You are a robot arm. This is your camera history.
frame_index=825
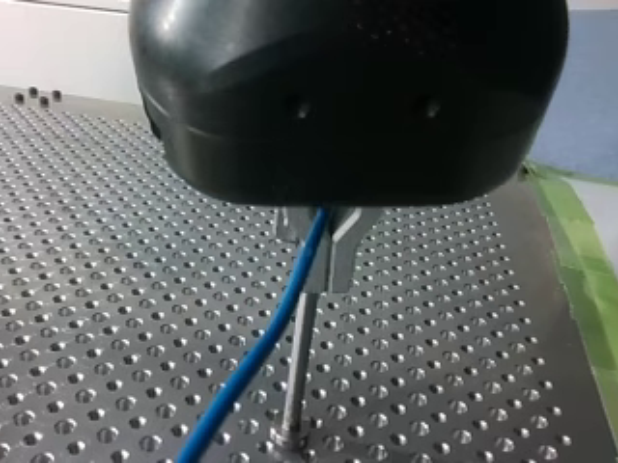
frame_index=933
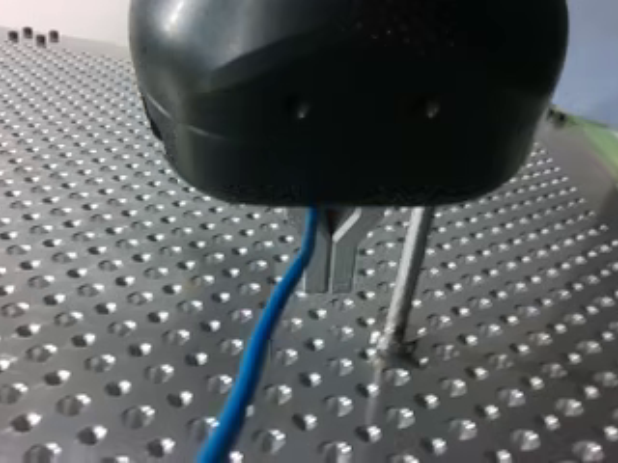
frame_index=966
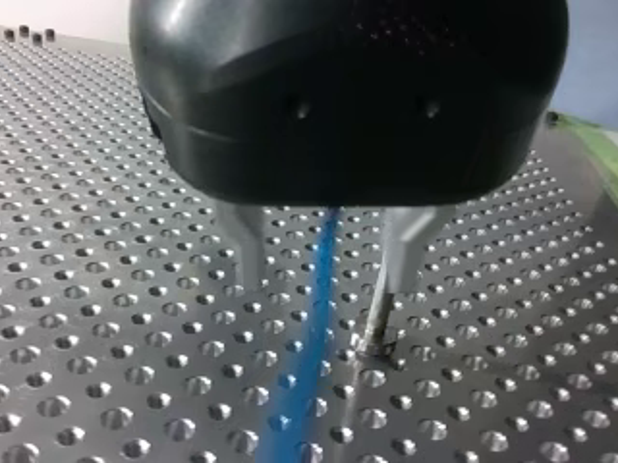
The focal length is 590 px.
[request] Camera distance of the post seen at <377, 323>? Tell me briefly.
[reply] Roughly 0.223 m.
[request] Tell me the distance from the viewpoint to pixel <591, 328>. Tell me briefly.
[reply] About 0.269 m.
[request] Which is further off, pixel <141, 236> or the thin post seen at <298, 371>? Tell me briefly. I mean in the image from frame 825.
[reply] Pixel <141, 236> sits farther back.
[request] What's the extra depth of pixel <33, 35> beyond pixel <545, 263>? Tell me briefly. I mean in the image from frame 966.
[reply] Pixel <33, 35> is farther by 0.291 m.
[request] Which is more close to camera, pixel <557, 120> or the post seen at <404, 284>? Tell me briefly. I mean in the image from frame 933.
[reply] The post seen at <404, 284> is nearer.
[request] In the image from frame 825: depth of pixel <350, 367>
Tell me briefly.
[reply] 0.317 m, roughly.
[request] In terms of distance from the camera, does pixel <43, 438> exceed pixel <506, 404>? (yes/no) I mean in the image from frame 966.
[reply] No
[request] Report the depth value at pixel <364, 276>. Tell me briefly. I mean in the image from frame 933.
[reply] Maybe 0.267 m.
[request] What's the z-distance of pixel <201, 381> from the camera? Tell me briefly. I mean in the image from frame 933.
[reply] I'd estimate 0.192 m.
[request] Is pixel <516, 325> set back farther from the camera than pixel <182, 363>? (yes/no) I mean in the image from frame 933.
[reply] Yes
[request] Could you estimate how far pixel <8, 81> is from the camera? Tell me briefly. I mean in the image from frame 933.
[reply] Somewhere near 0.466 m.
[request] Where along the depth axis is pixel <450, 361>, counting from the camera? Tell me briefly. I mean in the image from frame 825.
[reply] The camera is 0.332 m from pixel <450, 361>.
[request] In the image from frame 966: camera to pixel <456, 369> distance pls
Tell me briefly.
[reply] Looks like 0.225 m.
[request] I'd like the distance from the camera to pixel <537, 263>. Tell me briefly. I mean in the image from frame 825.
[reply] Roughly 0.450 m.
